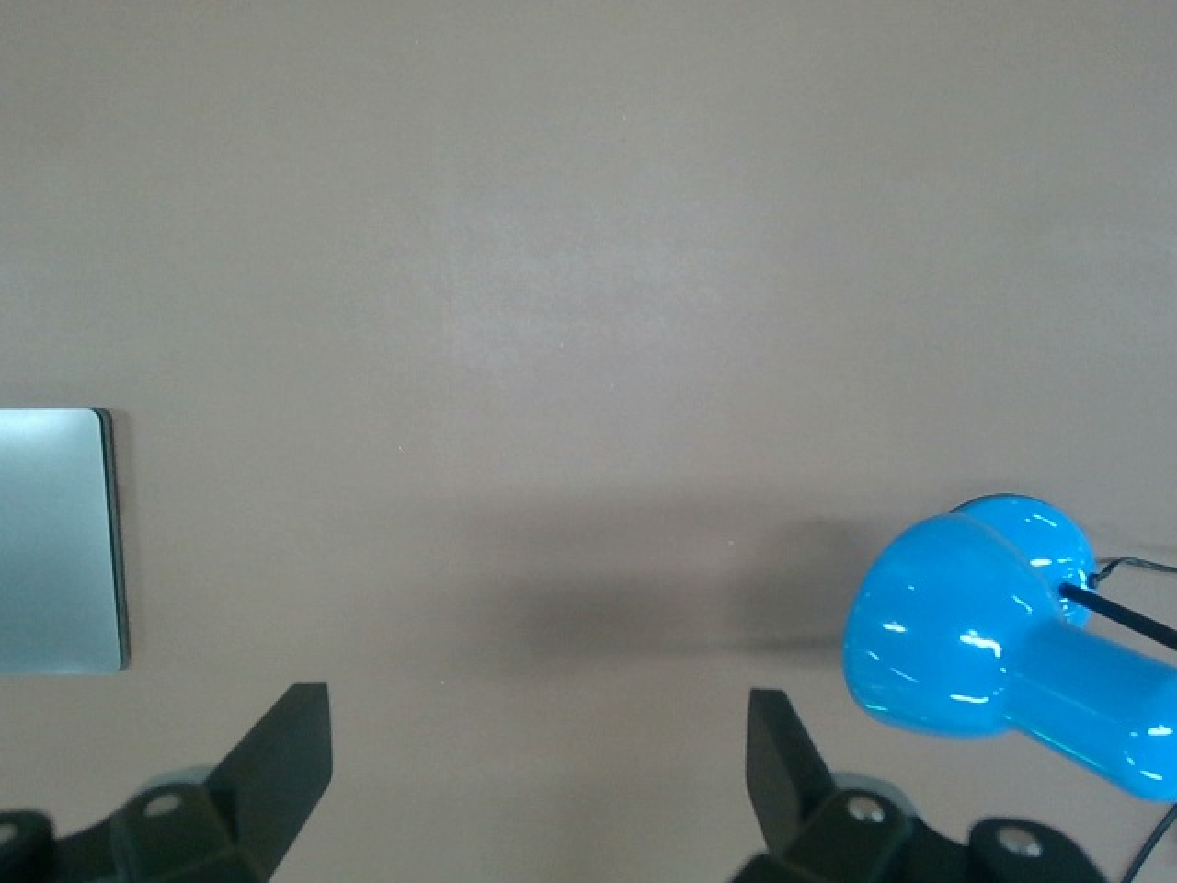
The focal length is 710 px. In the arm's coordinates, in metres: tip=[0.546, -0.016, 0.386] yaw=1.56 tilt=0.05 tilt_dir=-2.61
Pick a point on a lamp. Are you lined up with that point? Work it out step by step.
Lamp: pixel (1003, 644)
Going straight down, the gripper lands at: (587, 484)
Offset right in the image ≈ 0.185 m
Offset up in the image ≈ -0.039 m
Image right, in the arm's axes = (cos(yaw), sin(yaw)) = (cos(1.56), sin(1.56)) = (0.011, 1.000)
Image up, in the arm's axes = (-sin(yaw), cos(yaw)) = (-1.000, 0.011)
Move = offset right * image right + offset up * image up = 0.185 * (0.011, 1.000) + (-0.039) * (-1.000, 0.011) = (0.041, 0.185) m
Goal = tip + move = (0.546, -0.016) + (0.041, 0.185) = (0.587, 0.169) m
Length of the move = sqrt(0.041^2 + 0.185^2) = 0.189 m
Lined up (within 0.02 m)? 0.189 >= 0.02, so no
